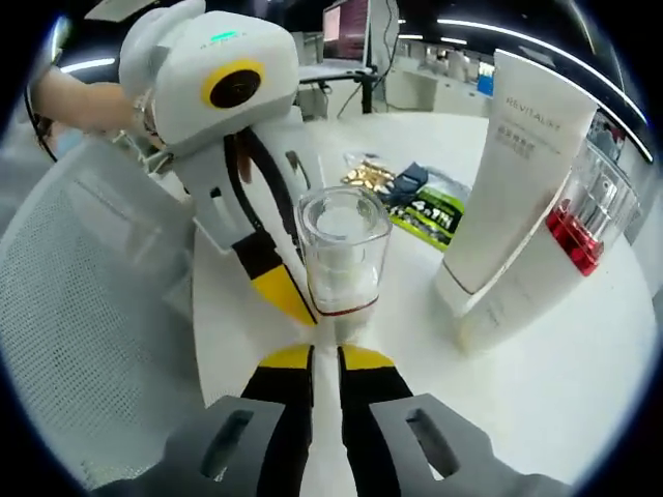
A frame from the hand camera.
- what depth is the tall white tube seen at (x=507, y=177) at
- From the viewpoint of this photo, the tall white tube seen at (x=507, y=177) is 8.3 cm away.
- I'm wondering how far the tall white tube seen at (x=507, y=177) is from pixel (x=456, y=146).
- Pixel (x=456, y=146) and the tall white tube seen at (x=507, y=177) are 40.1 cm apart.
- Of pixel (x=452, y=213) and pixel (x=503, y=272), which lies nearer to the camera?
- Between pixel (x=452, y=213) and pixel (x=503, y=272), the one that comes first in depth is pixel (x=503, y=272).
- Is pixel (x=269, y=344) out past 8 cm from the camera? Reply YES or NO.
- YES.
